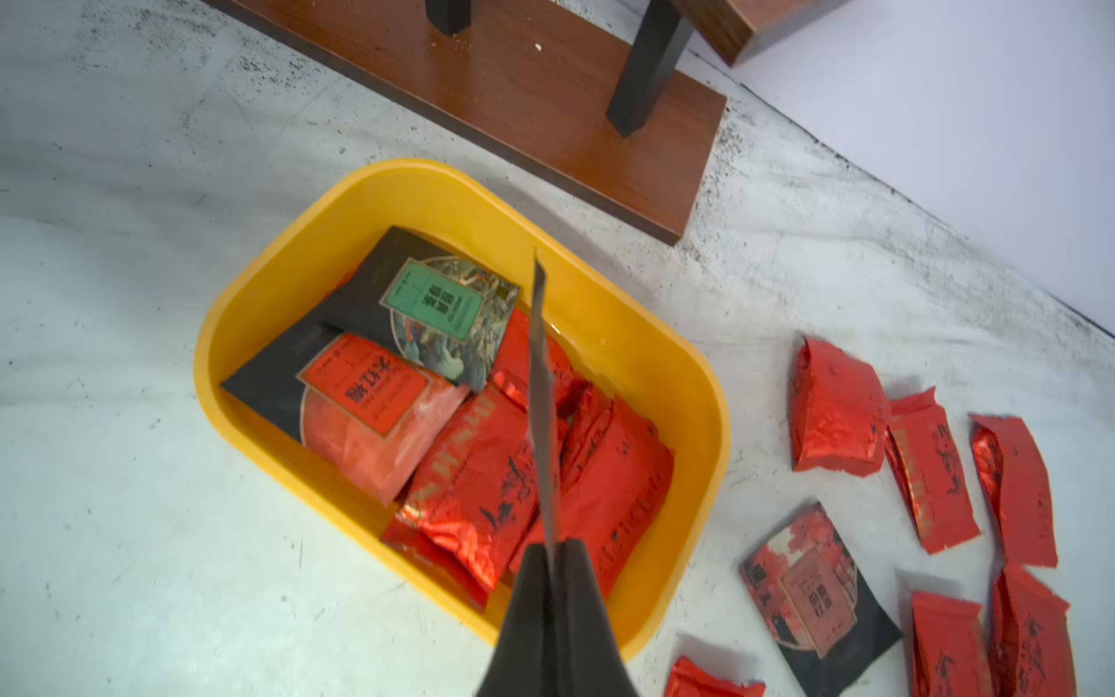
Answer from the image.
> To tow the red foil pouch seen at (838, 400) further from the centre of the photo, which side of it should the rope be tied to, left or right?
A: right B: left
A
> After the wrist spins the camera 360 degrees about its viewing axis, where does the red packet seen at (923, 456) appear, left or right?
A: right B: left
A
